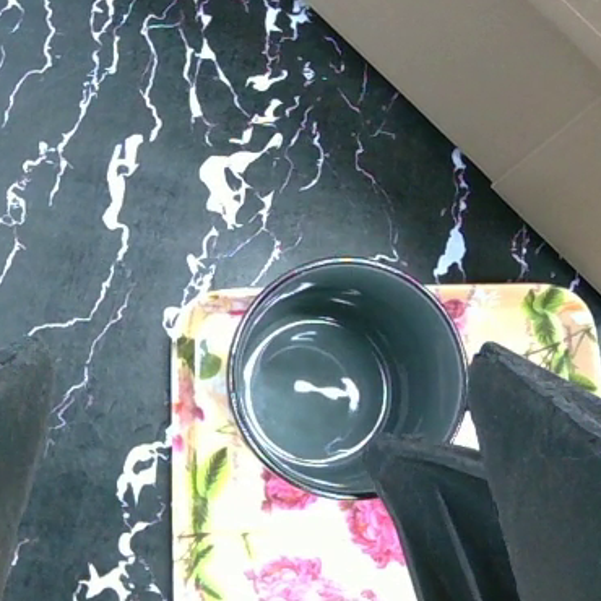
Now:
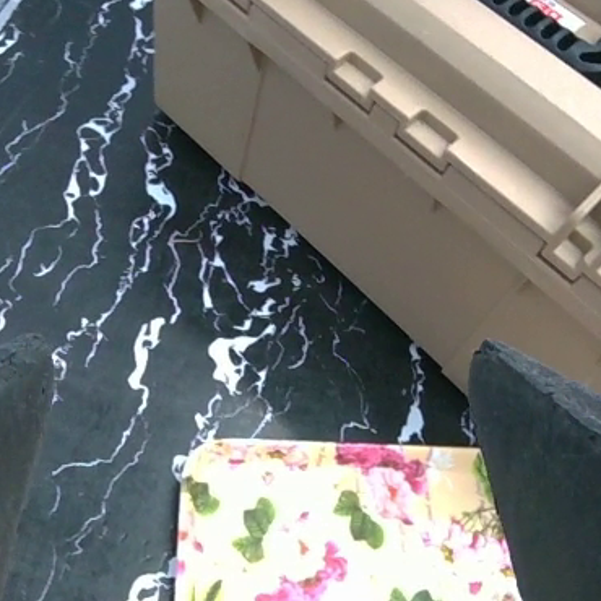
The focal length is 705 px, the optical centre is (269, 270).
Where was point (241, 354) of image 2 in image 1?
[240, 176]
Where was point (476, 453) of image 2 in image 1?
[528, 290]
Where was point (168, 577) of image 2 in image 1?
[165, 447]
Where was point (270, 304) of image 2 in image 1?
[275, 107]
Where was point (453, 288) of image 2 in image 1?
[515, 91]
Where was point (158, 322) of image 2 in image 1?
[134, 140]
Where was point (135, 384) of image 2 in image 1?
[112, 222]
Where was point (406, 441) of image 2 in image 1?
[444, 274]
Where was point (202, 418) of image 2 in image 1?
[195, 260]
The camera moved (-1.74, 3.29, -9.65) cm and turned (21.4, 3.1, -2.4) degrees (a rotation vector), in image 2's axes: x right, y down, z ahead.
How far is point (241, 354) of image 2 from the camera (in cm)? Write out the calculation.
In image 1: (240, 176)
Lens distortion: small
Corrected for the turn = (240, 176) rotated by (-21.4, -3.1, 2.4) degrees = (199, 441)
Shift in y = 441 - 354 = 87 px
Pixels from centre = 441 - 270 = 171 px
Depth = (focal length · move down - pixels from centre · move ahead) / shift = (705 · 3.29 - 171 · (-9.65)) / 87 = (2319.45 - (-1650.15)) / 87 = 3969.6 / 87 = 45.6 cm
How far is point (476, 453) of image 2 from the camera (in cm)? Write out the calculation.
In image 1: (528, 290)
Lens distortion: small
Corrected for the turn = (528, 290) rotated by (-21.4, -3.1, 2.4) degrees = (499, 578)
Shift in y = 578 - 453 = 125 px
Pixels from centre = 578 - 270 = 308 px
Depth = (focal length · move down - pixels from centre · move ahead) / shift = (705 · 3.29 - 308 · (-9.65)) / 125 = (2319.45 - (-2972.2)) / 125 = 5291.65 / 125 = 42.3 cm
